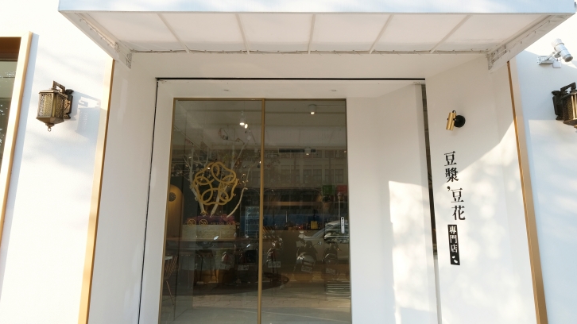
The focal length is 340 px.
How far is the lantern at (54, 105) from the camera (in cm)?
269.6
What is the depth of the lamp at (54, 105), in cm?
269.6
